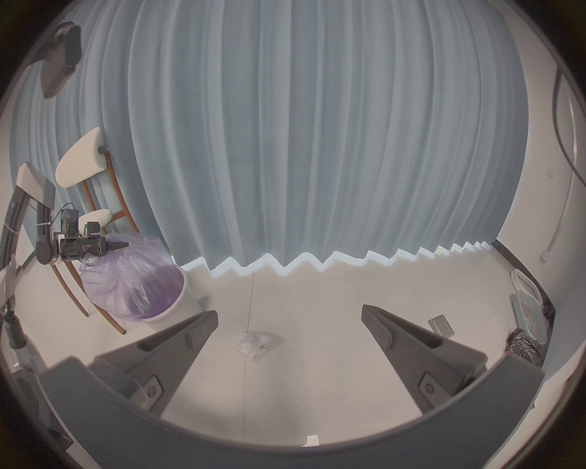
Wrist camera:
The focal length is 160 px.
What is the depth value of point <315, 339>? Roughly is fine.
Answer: 50 centimetres.
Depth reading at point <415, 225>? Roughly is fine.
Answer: It's 72 centimetres away.
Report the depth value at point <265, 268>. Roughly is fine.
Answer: Maybe 79 centimetres.
